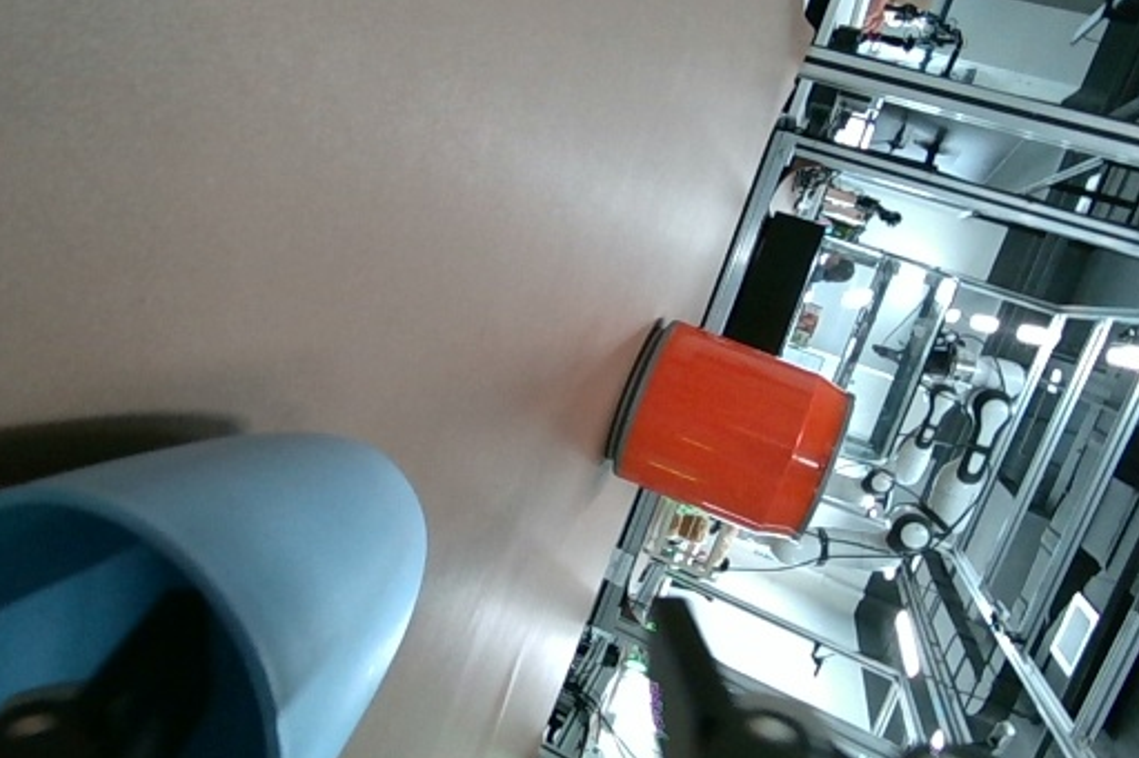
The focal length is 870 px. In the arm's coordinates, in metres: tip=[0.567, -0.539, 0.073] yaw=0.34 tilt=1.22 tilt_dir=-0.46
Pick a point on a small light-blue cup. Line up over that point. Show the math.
Small light-blue cup: pixel (294, 530)
Going straight down, the gripper lands at: (368, 622)
Offset right in the image ≈ 0.001 m
Offset up in the image ≈ 0.024 m
Image right, in the arm's axes = (cos(yaw), sin(yaw)) = (cos(0.34), sin(0.34)) = (0.943, 0.333)
Image up, in the arm's axes = (-sin(yaw), cos(yaw)) = (-0.333, 0.943)
Move = offset right × image right + offset up × image up = 0.001 × (0.943, 0.333) + 0.024 × (-0.333, 0.943) = (-0.007, 0.023) m
New position = tip + move = (0.567, -0.539) + (-0.007, 0.023) = (0.560, -0.516) m
Distance to move = √((-0.007)² + 0.023²) = 0.024 m
Lined up to begin with (within 0.02 m)? 0.024 ≥ 0.02, so no
